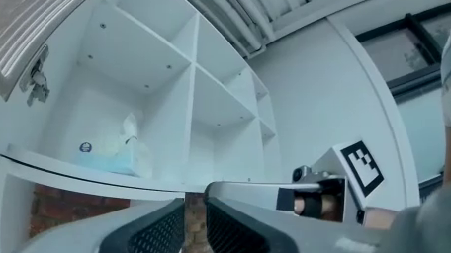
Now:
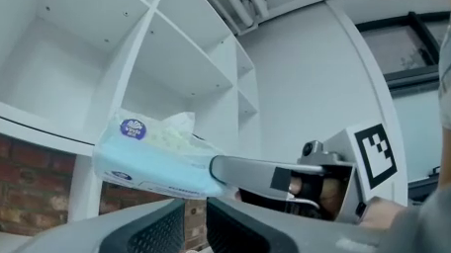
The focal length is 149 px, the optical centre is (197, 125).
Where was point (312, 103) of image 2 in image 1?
[323, 119]
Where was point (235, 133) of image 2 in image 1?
[261, 159]
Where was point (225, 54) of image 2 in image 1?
[244, 86]
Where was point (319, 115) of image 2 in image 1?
[331, 130]
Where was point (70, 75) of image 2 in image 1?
[115, 119]
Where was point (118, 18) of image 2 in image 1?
[160, 69]
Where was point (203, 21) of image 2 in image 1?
[222, 57]
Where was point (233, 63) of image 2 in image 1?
[253, 95]
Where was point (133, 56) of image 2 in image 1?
[188, 112]
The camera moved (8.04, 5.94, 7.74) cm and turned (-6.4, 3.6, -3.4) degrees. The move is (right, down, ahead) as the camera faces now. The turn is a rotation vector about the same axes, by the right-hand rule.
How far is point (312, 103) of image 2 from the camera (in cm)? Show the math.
Same point in image 1: (323, 119)
Lens distortion: too large to triangulate
Depth by eye ≈ 85.8 cm
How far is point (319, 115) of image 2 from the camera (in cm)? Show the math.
Same point in image 1: (331, 130)
Lens distortion: too large to triangulate
Depth by eye ≈ 80.9 cm
